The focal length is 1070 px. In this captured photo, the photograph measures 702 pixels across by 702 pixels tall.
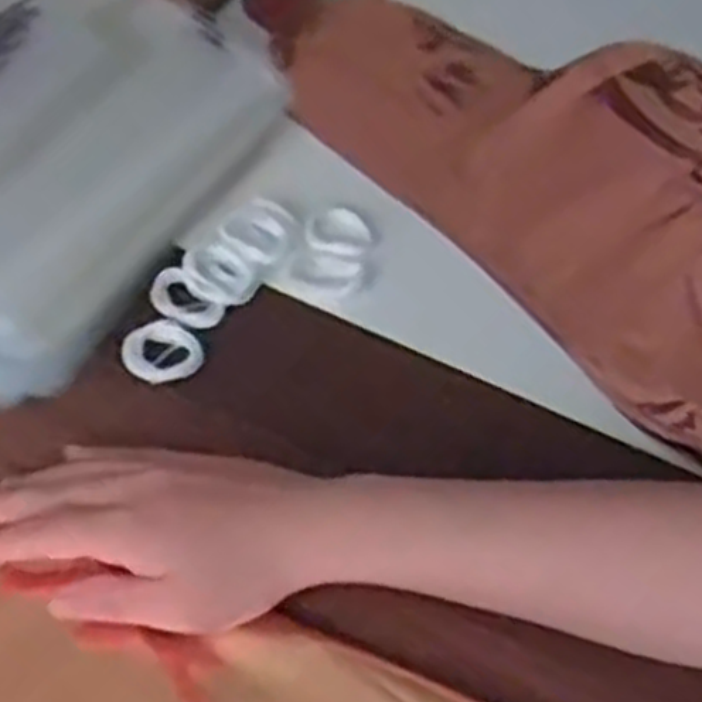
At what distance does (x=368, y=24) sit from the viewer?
0.641m

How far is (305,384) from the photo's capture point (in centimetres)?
50.3

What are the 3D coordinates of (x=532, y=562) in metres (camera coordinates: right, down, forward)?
(0.068, 0.079, 0.386)

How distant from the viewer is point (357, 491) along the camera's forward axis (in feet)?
1.335

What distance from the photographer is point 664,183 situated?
1.885 feet

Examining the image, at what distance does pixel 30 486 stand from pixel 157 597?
0.278 ft

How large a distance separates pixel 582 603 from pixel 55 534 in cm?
20.3

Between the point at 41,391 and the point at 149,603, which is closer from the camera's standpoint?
the point at 149,603

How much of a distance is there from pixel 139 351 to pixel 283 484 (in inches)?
5.03

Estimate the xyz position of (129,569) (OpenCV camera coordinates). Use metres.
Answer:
(-0.083, 0.084, 0.406)

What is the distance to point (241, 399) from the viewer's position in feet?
1.643

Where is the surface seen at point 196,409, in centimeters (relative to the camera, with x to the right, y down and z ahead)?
(-7.0, 2.9, 49.9)

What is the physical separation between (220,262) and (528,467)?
0.180 meters

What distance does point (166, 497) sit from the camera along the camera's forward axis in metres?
0.418

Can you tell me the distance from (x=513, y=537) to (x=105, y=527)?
0.508 feet

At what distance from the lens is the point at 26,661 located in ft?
1.389

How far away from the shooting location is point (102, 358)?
1.688ft

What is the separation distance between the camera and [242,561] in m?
0.403

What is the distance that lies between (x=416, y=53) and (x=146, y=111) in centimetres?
16.5
